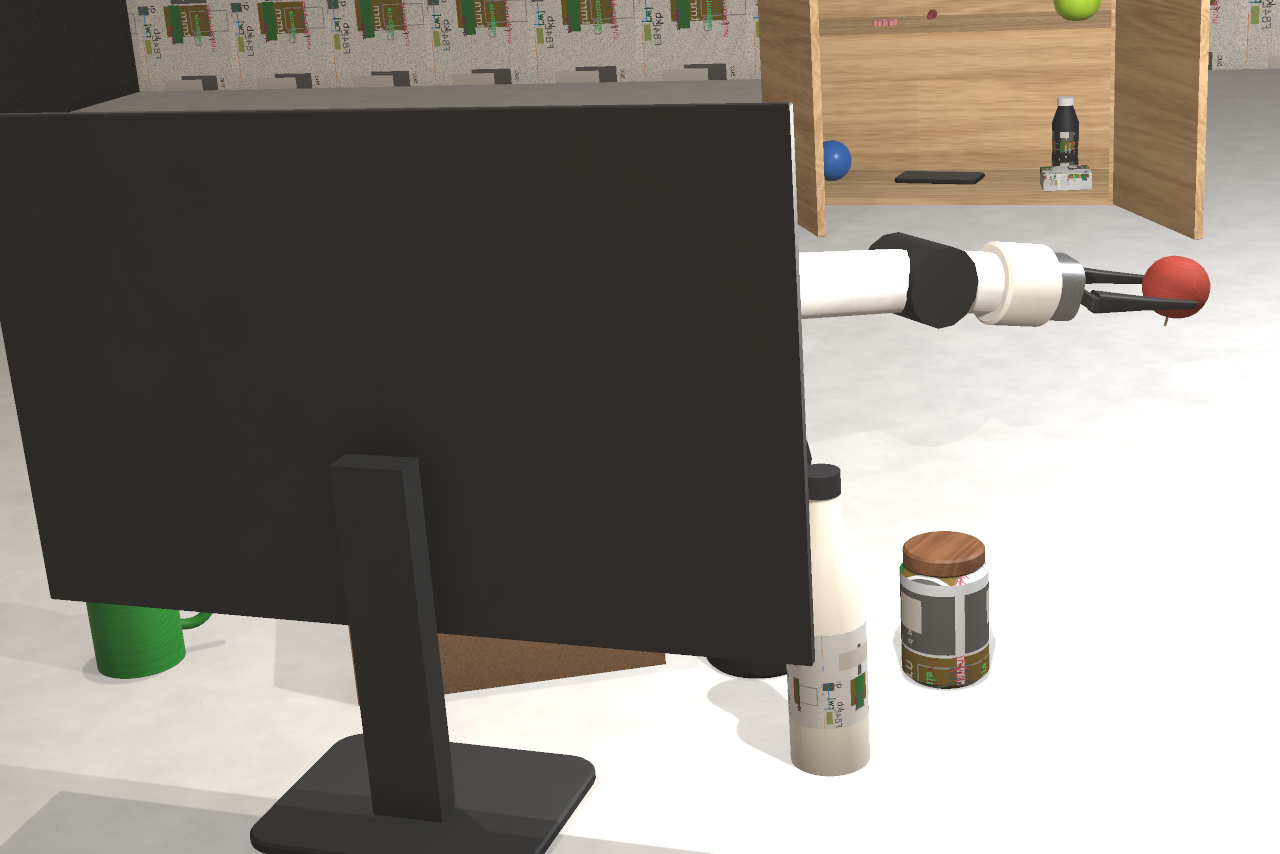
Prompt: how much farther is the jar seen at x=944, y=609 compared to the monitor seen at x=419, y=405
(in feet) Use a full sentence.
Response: The depth of the jar seen at x=944, y=609 exceeds that of the monitor seen at x=419, y=405 by 0.7 ft.

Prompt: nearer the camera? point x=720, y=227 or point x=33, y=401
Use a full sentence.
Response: From the camera's viewpoint, the closer of point x=720, y=227 and point x=33, y=401 is point x=720, y=227.

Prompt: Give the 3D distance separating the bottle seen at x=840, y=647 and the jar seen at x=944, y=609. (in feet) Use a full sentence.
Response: Between the bottle seen at x=840, y=647 and the jar seen at x=944, y=609, the distance is 0.5 ft.

